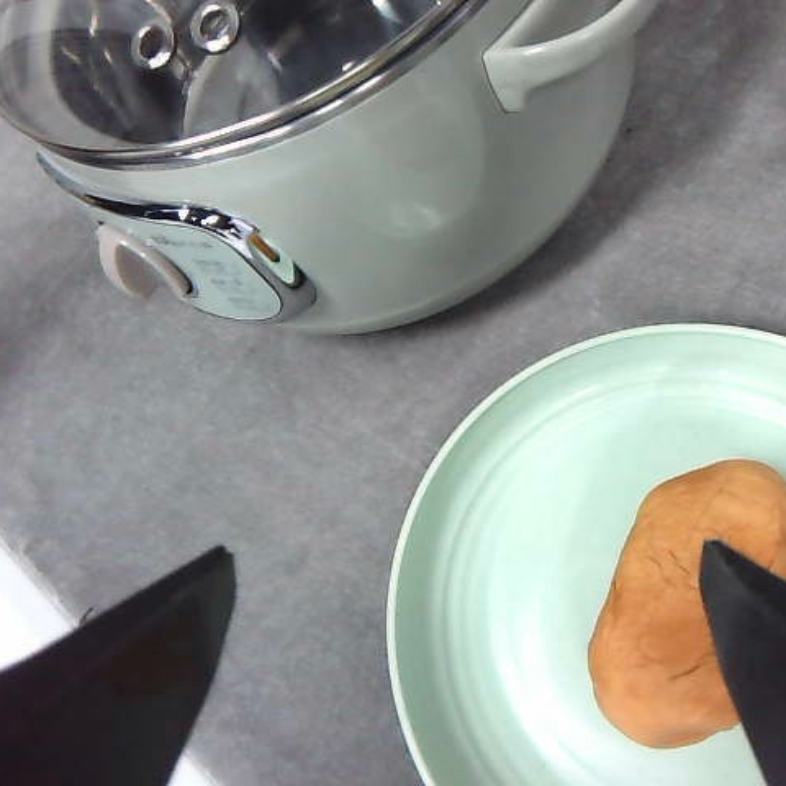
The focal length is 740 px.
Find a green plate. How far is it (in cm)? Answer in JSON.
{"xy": [528, 498], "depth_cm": 29.0}
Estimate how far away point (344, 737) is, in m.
0.280
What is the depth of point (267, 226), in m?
0.251
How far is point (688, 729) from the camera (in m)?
0.208
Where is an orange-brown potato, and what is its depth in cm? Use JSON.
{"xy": [659, 686], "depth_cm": 20.7}
